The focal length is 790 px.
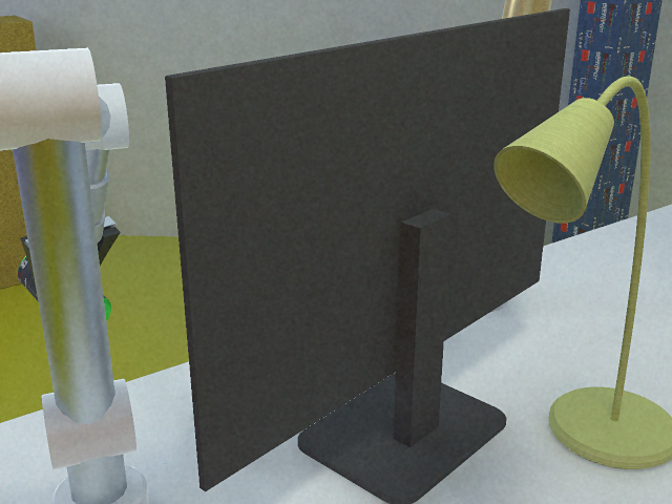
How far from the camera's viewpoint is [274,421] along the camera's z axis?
2.446ft

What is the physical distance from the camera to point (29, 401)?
231.1 centimetres

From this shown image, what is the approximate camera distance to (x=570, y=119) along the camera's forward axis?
64.7 cm

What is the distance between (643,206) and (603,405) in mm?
280

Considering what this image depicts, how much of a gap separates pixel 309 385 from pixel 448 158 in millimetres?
285

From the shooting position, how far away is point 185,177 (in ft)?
1.928

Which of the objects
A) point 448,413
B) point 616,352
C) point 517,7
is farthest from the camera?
point 616,352

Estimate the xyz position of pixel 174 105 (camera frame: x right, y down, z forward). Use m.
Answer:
(-0.115, -0.105, 0.563)

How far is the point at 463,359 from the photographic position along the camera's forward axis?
1098 millimetres

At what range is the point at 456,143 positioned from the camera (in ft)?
2.786

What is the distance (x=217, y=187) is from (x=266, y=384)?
0.673 ft

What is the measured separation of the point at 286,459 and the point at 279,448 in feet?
0.069

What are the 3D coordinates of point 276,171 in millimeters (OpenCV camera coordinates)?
(-50, -67, 658)

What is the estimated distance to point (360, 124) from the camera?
0.722 metres

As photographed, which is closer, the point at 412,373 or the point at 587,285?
the point at 412,373

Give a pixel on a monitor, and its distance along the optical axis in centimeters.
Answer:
[354,243], 76.3 centimeters

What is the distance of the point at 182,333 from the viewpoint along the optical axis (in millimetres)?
2688

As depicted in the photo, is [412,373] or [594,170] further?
[412,373]
